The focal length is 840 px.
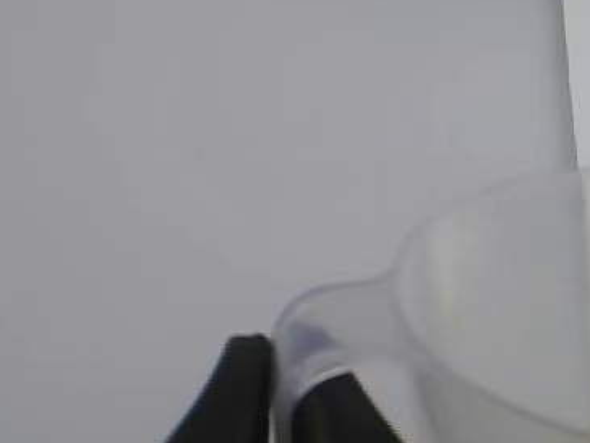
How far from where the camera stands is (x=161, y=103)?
1.972 feet

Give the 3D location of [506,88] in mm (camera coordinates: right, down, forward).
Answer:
(176, -111, 698)

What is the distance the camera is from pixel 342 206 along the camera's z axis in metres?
0.605

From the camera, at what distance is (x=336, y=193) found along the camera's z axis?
60.8cm

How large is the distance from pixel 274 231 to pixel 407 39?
8.65 inches

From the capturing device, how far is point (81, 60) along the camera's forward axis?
23.48 inches

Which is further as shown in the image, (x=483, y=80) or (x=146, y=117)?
(x=483, y=80)

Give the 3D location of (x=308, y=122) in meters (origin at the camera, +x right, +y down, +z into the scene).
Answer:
(0.010, -0.075, 0.629)

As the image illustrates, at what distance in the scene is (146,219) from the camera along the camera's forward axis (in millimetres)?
560

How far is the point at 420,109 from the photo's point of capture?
2.179ft

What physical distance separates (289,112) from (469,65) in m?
0.172

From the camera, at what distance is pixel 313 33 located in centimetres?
66.8

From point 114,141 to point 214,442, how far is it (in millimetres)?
508

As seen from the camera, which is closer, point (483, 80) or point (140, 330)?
point (140, 330)

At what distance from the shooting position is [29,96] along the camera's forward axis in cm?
57.4

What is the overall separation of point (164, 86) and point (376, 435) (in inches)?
21.21

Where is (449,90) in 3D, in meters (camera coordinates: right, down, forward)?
(0.126, -0.107, 0.680)

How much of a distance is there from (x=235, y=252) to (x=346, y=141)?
12.9 cm

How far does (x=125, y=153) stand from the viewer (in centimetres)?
57.7

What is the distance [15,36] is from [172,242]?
0.188m
